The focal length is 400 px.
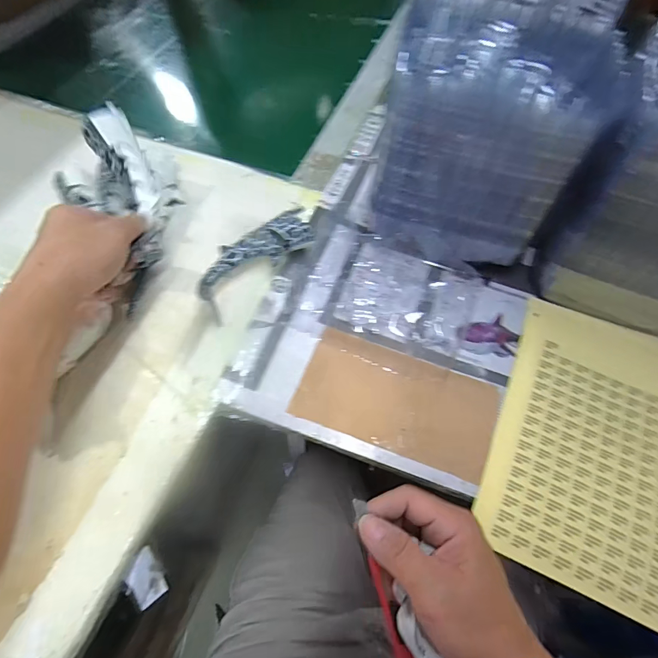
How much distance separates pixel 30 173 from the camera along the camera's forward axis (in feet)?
2.020

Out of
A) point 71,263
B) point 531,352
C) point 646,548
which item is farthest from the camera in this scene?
point 531,352

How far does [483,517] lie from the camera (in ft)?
1.219

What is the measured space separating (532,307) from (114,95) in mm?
763

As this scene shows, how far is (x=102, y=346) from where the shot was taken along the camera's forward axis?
1.426 ft

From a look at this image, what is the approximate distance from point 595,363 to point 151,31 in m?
0.957

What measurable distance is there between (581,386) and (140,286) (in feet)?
1.692

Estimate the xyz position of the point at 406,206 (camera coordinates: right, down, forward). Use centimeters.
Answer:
(9.2, -14.2, 47.9)

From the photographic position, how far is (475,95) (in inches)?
14.66

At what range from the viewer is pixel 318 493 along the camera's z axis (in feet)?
2.006

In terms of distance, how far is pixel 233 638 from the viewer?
43.9 centimetres

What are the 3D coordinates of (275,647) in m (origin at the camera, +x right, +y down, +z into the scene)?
(-0.056, 0.341, 0.414)

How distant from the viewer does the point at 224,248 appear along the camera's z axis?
1.535ft

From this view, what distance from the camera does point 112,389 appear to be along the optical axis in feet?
1.357

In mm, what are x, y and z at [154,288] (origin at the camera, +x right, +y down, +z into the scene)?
(-202, -46, 482)

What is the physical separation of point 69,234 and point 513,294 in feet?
1.574

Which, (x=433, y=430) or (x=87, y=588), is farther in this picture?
(x=433, y=430)

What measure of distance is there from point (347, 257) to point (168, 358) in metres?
0.245

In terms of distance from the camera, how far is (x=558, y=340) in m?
0.483

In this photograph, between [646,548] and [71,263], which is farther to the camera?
[646,548]

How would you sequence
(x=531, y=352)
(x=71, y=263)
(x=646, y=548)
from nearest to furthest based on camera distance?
(x=71, y=263)
(x=646, y=548)
(x=531, y=352)

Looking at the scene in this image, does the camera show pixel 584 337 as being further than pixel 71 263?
Yes

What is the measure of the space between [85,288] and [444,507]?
0.317 meters
